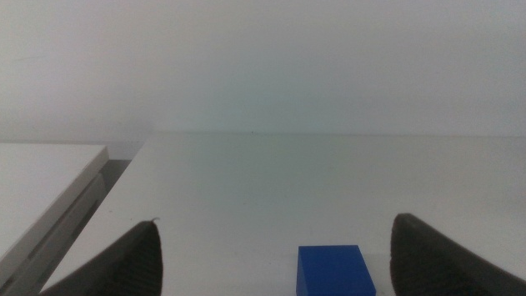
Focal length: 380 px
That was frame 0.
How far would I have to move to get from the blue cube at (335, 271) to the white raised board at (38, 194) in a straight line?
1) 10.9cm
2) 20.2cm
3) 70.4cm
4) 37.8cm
4)
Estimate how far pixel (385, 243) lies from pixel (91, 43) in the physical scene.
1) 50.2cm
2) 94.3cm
1)
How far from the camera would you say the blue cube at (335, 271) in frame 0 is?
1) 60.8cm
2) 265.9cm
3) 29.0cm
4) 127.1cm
3)
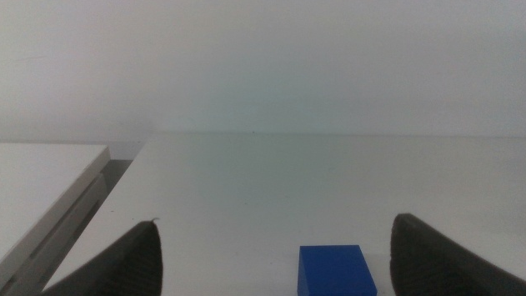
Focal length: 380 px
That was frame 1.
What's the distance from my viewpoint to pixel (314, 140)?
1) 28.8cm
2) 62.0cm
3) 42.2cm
2)
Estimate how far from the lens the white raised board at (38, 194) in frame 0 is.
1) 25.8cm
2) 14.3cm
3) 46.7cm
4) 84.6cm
3)
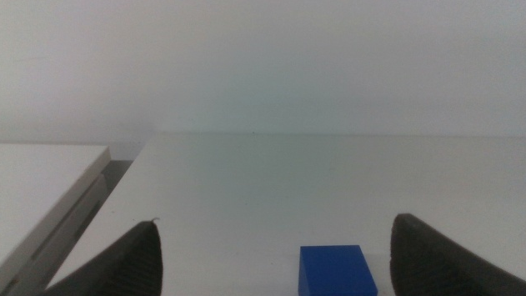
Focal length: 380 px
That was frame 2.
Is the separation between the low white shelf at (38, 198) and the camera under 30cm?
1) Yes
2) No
2)
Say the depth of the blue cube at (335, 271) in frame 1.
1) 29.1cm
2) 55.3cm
1)
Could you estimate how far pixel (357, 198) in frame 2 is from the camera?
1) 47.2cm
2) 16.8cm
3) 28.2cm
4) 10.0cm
1)
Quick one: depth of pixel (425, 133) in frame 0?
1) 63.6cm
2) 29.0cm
1)
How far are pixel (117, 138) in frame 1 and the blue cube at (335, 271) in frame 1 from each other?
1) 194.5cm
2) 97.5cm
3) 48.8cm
3)
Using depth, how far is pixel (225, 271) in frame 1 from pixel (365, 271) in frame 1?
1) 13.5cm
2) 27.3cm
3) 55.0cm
1)
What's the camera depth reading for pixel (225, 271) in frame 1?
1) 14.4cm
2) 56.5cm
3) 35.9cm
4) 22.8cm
3)
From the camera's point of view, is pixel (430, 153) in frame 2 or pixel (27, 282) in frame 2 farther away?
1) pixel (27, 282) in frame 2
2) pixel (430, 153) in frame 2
2)
